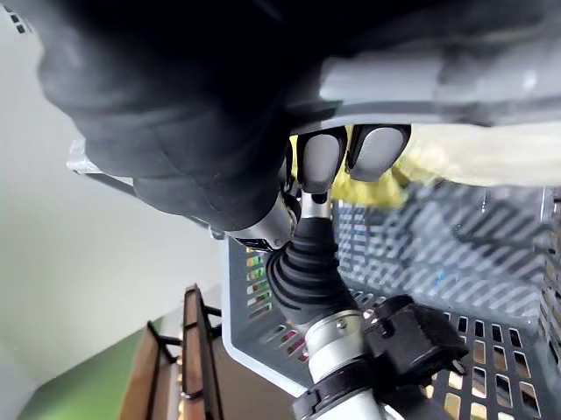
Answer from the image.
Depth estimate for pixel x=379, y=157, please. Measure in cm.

Roughly 10.4 centimeters.

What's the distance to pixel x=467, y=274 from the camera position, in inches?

Roughly 12.4 inches.

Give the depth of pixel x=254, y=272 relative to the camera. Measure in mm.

Roughly 341 millimeters.

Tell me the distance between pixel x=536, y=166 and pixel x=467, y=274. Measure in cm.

Roughly 23.0 centimeters.

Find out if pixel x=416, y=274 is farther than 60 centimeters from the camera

No.

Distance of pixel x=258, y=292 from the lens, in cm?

Roughly 34.8 centimeters.

